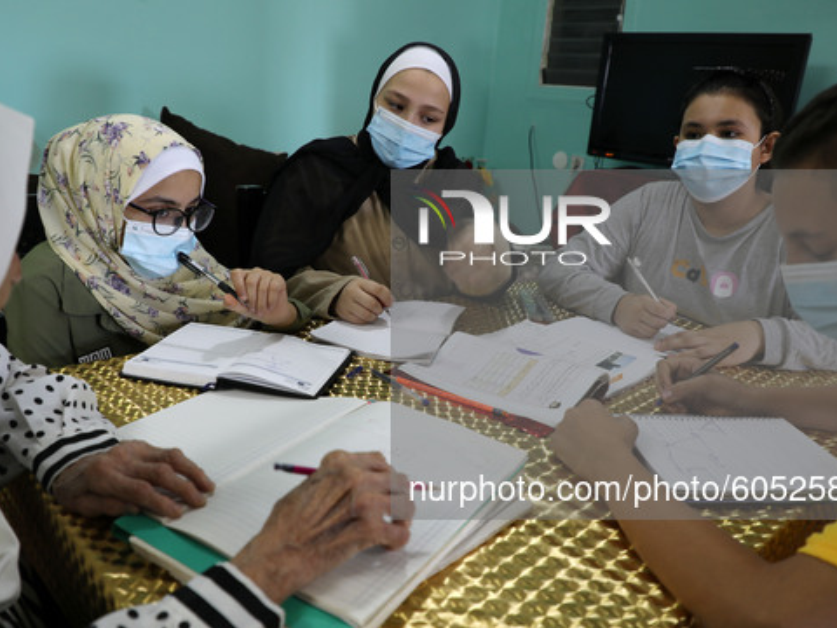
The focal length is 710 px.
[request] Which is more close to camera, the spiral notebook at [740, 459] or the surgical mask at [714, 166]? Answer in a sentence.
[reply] Between the spiral notebook at [740, 459] and the surgical mask at [714, 166], the one that comes first in depth is the spiral notebook.
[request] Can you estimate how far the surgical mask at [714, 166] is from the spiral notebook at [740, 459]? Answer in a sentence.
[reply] The segment joining the spiral notebook at [740, 459] and the surgical mask at [714, 166] has a length of 46.2 centimeters.
